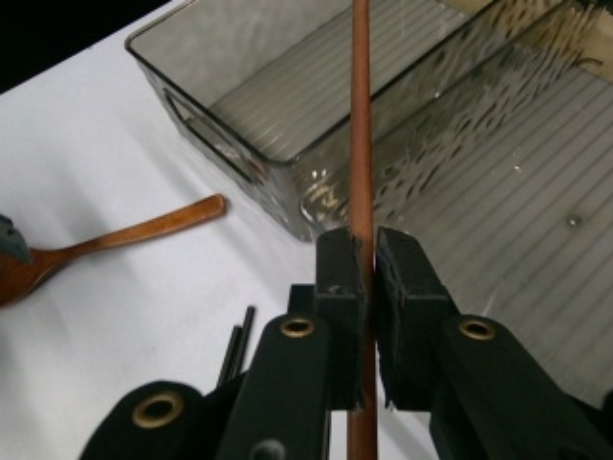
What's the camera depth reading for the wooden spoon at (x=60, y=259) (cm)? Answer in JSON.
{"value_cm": 27}

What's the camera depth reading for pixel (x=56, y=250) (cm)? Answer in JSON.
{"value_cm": 27}

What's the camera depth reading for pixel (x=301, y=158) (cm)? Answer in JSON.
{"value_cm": 19}

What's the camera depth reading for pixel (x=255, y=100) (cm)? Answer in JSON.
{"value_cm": 32}

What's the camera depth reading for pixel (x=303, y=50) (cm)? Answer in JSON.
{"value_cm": 34}

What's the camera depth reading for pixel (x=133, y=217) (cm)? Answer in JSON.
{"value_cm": 29}

